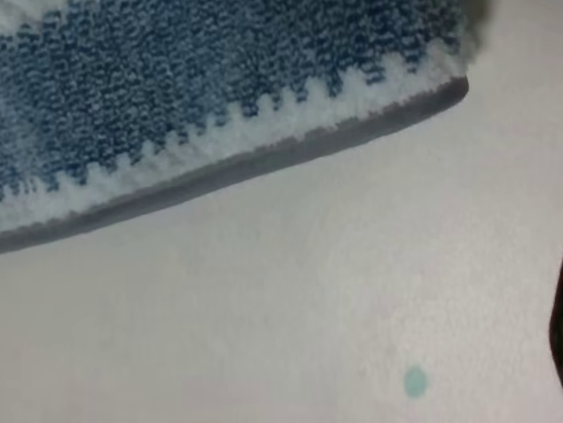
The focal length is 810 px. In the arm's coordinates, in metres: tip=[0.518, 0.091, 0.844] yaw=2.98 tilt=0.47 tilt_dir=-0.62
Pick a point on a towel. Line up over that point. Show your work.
Towel: pixel (58, 7)
Where the gripper would land: (360, 149)
Offset right in the picture ≈ -0.081 m
Offset up in the picture ≈ 0.036 m
Picture right, in the arm's axes = (cos(yaw), sin(yaw)) = (cos(2.98), sin(2.98)) = (-0.987, 0.161)
Picture up, in the arm's axes = (-sin(yaw), cos(yaw)) = (-0.161, -0.987)
Move = offset right × picture right + offset up × picture up = -0.081 × (-0.987, 0.161) + 0.036 × (-0.161, -0.987) = (0.074, -0.049) m
New position = tip + move = (0.518, 0.091) + (0.074, -0.049) = (0.592, 0.042) m
Length of the move = √(0.074² + (-0.049)²) = 0.089 m
Lined up already (within 0.02 m)? 0.089 ≥ 0.02, so no
